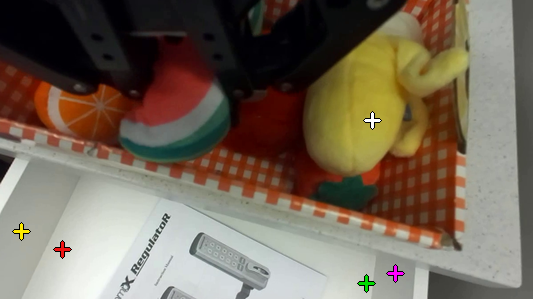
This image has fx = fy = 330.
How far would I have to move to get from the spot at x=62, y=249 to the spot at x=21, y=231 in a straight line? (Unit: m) 0.058 meters
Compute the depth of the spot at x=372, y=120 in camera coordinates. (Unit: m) 0.154 meters
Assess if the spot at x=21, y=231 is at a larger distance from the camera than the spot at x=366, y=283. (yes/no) no
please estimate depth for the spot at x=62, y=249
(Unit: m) 0.366 meters
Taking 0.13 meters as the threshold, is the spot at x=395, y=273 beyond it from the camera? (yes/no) yes
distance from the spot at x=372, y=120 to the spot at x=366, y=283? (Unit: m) 0.294 meters
